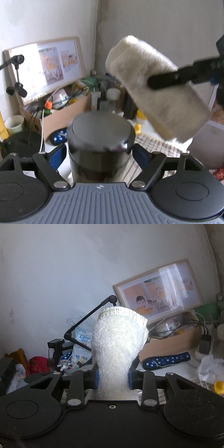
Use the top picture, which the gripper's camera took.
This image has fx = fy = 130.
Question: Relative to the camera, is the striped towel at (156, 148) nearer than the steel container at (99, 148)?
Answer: No

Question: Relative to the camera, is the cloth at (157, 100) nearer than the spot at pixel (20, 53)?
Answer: Yes

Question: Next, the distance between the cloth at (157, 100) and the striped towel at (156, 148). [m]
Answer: Roughly 0.348 m.

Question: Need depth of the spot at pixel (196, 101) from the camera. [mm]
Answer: The depth is 143 mm.

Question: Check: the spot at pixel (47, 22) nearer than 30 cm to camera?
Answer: No

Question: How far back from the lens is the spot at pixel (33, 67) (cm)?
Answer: The depth is 43.2 cm.

